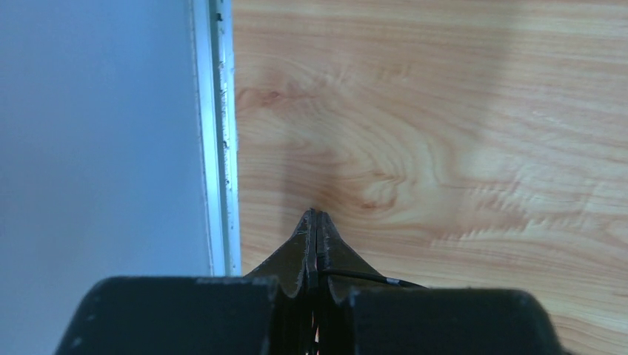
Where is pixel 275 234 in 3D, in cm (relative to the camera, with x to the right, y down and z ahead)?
(-2.3, 2.7, 16.2)

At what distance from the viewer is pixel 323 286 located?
68 millimetres

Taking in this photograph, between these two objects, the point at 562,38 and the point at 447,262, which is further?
the point at 447,262

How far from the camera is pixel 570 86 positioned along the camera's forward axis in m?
0.113

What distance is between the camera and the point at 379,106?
12.8cm

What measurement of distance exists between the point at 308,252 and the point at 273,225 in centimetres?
6.8

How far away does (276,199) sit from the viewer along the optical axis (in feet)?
0.505

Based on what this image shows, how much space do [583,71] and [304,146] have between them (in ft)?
0.347

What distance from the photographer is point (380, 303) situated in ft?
0.107

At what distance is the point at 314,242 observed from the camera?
10.3 cm

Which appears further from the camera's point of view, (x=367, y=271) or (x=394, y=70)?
(x=394, y=70)

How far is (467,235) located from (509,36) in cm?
8.1

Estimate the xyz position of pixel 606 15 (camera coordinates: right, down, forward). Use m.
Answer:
(0.093, -0.054, 0.103)

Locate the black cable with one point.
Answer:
(363, 276)

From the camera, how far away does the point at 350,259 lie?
0.090 metres

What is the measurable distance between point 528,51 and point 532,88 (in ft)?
0.043

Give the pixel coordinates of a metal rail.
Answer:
[222,140]

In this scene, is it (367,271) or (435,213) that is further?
(435,213)

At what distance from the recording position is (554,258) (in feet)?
0.450
